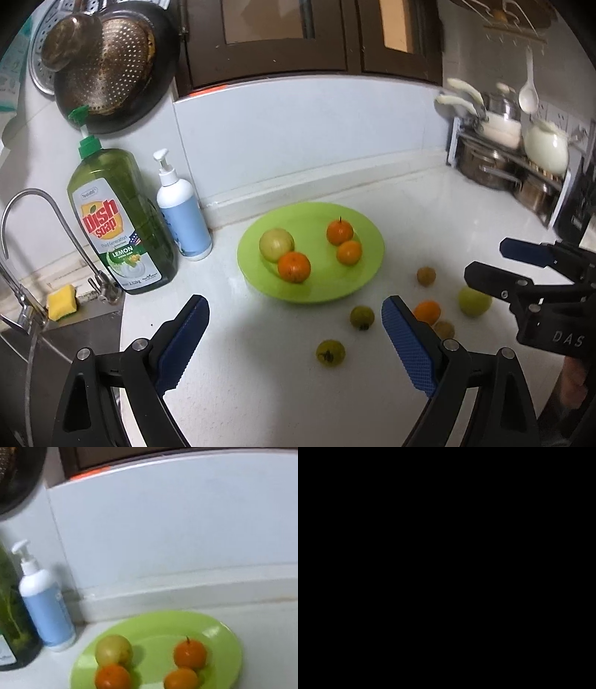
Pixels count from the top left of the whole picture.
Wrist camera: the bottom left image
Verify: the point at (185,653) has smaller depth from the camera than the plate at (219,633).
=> yes
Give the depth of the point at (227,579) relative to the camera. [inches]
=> roughly 17.7 inches
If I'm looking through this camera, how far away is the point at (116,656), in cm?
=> roughly 33.2 centimeters
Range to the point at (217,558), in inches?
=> roughly 17.7 inches
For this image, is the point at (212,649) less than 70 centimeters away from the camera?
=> yes
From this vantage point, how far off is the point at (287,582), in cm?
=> roughly 43.0 centimeters
